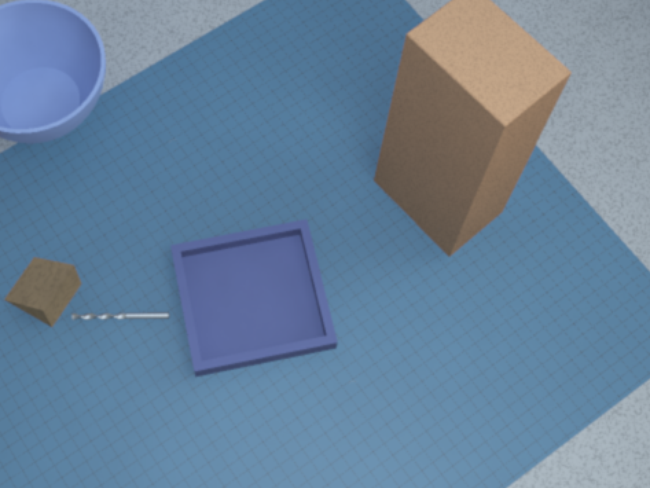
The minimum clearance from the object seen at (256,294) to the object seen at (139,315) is 1.0cm.
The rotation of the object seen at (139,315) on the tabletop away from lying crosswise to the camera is 2°.
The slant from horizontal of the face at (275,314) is 0°.
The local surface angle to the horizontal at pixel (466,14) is 0°.
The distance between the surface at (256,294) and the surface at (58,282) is 15.2cm.
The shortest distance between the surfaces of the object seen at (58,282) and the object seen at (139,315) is 0.8cm.
